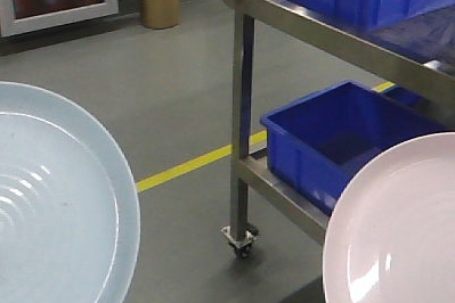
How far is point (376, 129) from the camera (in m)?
1.664
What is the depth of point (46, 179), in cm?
35.6
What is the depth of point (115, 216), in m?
0.354
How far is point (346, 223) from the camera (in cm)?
38.3
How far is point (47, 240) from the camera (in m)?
0.344
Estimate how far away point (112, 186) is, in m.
0.359
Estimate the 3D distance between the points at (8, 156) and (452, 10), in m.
1.186
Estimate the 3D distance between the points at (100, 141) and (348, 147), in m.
1.353
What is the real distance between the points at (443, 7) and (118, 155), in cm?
113.0
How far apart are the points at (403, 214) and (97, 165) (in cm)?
20.8
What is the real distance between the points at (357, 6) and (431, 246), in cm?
89.2
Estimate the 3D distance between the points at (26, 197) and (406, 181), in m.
0.254
